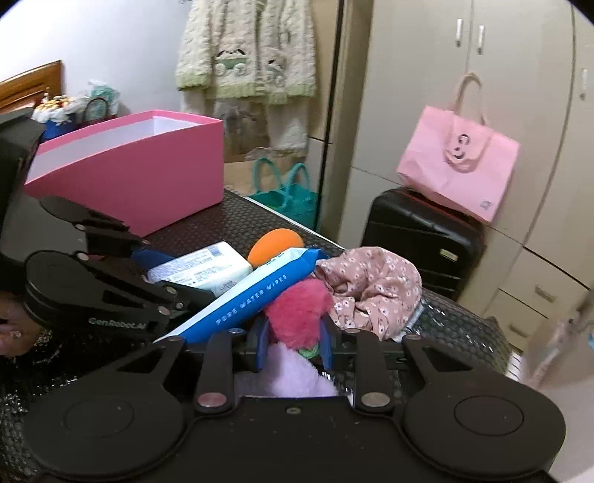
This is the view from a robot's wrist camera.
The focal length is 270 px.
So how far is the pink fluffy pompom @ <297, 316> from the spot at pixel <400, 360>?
2.4 inches.
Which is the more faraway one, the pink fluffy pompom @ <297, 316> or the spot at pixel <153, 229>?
The spot at pixel <153, 229>.
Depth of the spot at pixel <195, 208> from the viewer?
12.9 inches.
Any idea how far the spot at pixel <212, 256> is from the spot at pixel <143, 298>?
3.5 inches.
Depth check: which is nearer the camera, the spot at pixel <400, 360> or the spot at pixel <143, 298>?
The spot at pixel <400, 360>.
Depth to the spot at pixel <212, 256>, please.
8.9 inches.
